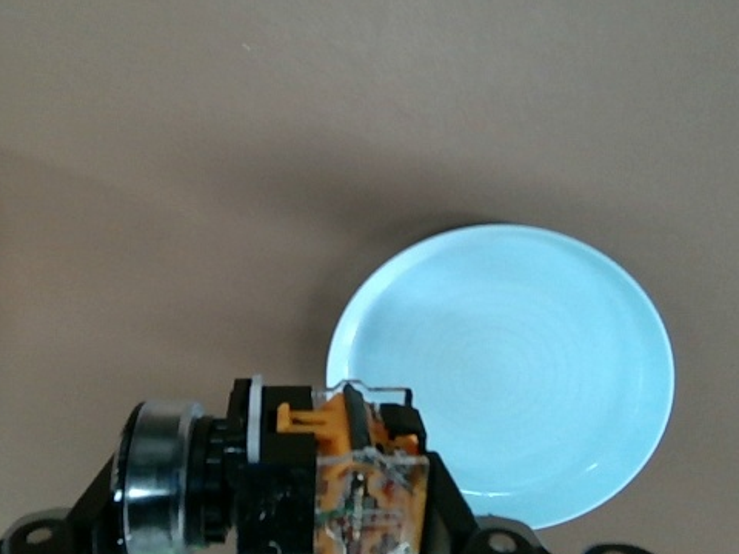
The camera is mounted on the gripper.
Q1. Quick one: the spot at column 519, row 294 nearer the lens than the switch located at column 290, row 479?
A1. No

Q2. I want the one farther from the camera, the blue plate located at column 519, row 363 or the spot at column 422, row 448.
A2. blue plate located at column 519, row 363

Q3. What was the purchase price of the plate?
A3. Cannot be determined from the photo.

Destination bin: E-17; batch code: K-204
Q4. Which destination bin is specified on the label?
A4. The specified destination bin is E-17.

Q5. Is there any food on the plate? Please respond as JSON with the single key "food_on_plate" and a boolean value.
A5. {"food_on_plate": false}

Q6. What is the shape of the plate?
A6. Round.

